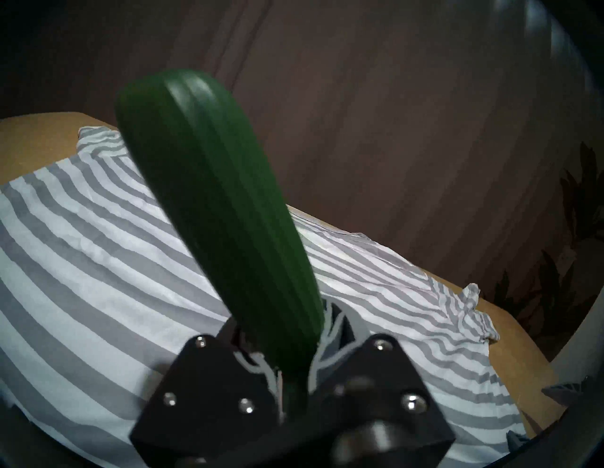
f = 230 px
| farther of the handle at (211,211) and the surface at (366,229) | the surface at (366,229) |
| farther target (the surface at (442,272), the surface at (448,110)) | the surface at (442,272) |
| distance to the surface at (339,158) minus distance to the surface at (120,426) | 91.3 cm |
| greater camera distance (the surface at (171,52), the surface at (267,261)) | the surface at (171,52) |
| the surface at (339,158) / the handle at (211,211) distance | 100.2 cm |
